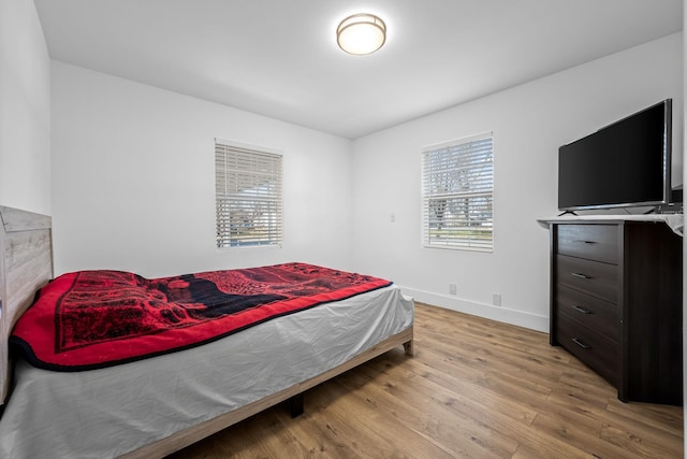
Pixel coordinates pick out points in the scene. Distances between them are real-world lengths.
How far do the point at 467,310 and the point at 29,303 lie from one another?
12.2 ft

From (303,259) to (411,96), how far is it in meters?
2.62

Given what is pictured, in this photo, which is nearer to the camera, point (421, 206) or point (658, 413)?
point (658, 413)

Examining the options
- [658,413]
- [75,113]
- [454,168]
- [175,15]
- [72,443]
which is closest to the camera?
[72,443]

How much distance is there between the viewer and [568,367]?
2.12 meters

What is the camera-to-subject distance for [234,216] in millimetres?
3543

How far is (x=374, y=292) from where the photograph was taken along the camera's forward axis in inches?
83.7

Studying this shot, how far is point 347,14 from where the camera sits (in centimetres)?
191

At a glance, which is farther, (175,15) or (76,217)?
(76,217)

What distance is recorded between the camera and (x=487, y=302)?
3.23 meters

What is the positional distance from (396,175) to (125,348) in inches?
146

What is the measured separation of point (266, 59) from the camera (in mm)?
2457

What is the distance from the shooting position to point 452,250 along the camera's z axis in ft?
11.7

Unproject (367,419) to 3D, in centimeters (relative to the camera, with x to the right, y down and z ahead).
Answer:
(14, 109, 158)

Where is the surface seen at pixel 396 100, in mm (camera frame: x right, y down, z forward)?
(630, -1527, 3289)

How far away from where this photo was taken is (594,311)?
2000 mm

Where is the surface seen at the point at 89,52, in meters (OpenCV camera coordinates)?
(-2.13, -1.49, 2.33)

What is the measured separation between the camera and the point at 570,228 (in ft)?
7.50

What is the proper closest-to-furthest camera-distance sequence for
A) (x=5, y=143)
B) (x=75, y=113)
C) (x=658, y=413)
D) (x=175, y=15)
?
(x=5, y=143)
(x=658, y=413)
(x=175, y=15)
(x=75, y=113)

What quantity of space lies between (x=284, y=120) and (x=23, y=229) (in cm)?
311

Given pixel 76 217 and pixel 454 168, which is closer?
pixel 76 217

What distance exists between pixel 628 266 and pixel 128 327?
9.07 feet

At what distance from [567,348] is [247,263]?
3.45 m
